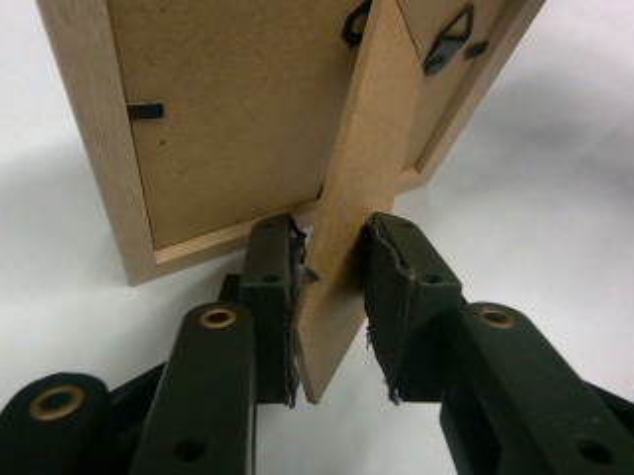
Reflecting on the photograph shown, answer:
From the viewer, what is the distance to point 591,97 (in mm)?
246

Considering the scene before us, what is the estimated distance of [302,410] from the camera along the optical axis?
0.120 m

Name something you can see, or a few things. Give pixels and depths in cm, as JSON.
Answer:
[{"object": "thin fibreboard stand leg", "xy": [357, 187], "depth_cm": 8.9}]

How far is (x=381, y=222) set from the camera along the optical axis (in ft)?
0.310

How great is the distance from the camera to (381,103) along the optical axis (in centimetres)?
9.0

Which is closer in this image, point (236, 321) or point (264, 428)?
point (236, 321)

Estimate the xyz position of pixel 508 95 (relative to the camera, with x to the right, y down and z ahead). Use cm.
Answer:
(9.9, -7.4, 23.0)

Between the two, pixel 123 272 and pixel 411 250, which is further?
pixel 123 272

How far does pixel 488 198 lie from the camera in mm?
184

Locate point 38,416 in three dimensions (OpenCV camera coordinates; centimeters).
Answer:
(-3.3, 2.1, 4.8)

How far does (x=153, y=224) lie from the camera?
101 mm

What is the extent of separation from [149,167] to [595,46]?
12.05 inches

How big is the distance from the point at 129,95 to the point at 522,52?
256 mm

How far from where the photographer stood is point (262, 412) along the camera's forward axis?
0.383 feet

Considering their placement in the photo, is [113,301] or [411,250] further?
[113,301]

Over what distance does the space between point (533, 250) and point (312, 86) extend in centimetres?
12.3

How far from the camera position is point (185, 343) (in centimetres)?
6.1

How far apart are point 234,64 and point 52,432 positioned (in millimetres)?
64
